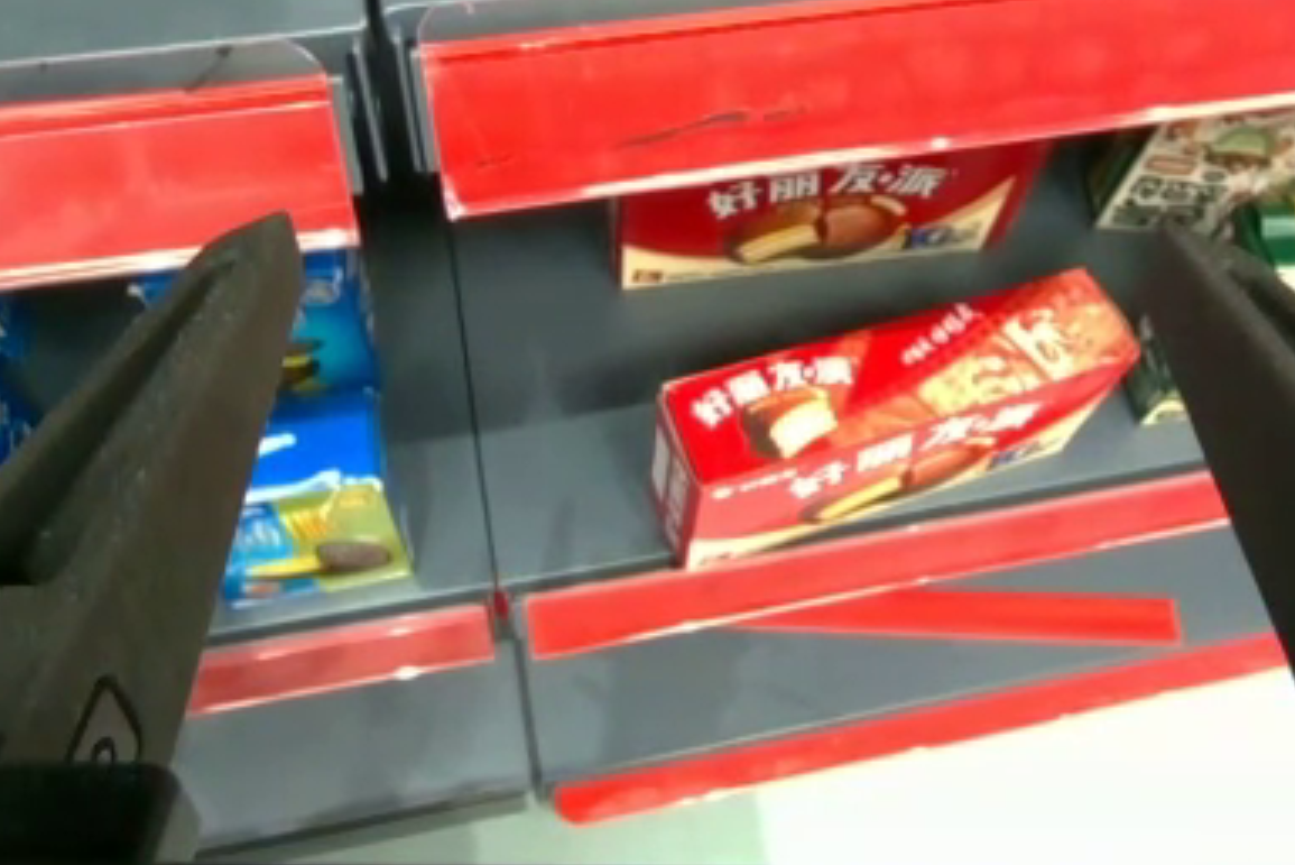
The estimated length of the red snack box is 24.7 cm.
The distance from the camera to the red snack box is 51.6 cm.
